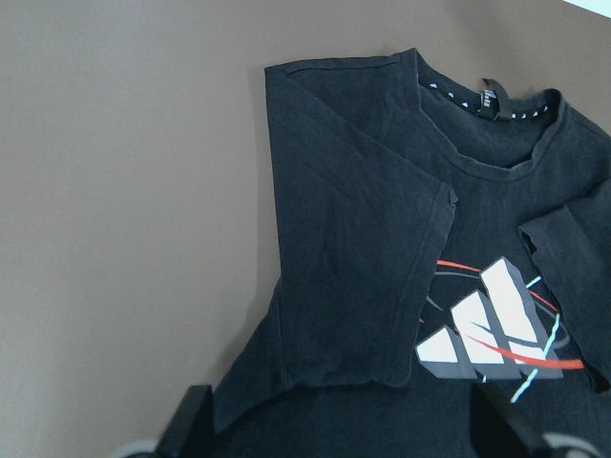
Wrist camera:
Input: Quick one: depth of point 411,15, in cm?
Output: approx. 44.6 centimeters
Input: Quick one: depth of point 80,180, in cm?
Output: approx. 29.8 centimeters
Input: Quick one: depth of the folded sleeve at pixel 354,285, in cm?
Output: approx. 34.0 centimeters
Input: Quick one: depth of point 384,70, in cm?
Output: approx. 41.4 centimeters
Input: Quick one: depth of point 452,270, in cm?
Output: approx. 37.7 centimeters
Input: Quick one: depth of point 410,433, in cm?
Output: approx. 31.9 centimeters
